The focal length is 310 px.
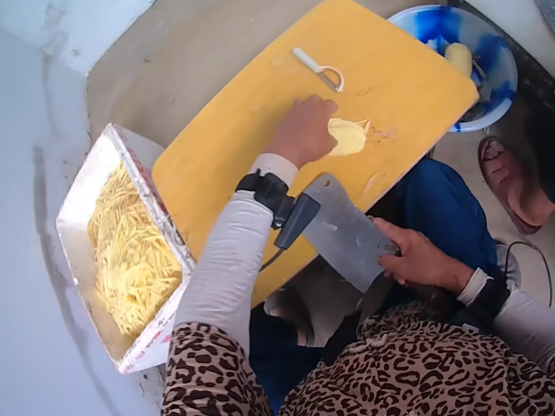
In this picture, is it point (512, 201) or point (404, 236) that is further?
point (512, 201)

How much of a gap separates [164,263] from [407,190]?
1.753ft

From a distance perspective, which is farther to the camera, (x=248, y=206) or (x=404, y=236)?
(x=404, y=236)

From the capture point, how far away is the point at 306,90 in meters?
0.536

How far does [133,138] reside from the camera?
838 mm

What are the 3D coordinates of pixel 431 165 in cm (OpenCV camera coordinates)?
(25.9, -6.8, 46.6)

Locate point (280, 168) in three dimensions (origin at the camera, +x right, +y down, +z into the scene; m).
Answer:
(0.004, -0.043, 0.335)

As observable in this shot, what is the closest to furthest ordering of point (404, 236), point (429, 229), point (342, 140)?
1. point (404, 236)
2. point (429, 229)
3. point (342, 140)

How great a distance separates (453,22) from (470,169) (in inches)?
15.64

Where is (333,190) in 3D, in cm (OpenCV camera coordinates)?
(8.8, -2.7, 47.9)

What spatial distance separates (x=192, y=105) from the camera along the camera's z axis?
3.428 ft

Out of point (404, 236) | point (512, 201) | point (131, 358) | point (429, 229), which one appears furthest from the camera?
point (131, 358)

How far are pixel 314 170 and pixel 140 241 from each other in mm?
457

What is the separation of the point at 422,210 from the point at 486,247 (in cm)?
14.4

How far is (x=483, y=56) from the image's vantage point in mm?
599

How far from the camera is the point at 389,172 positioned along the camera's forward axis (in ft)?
1.504

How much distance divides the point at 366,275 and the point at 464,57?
60.2 centimetres

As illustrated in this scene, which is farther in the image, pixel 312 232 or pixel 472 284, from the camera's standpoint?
pixel 312 232

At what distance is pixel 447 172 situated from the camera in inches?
18.04

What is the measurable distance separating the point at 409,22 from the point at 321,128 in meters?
0.541

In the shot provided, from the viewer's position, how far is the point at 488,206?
620 mm

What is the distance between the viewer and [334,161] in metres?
0.484

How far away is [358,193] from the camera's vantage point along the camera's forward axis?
0.471 metres
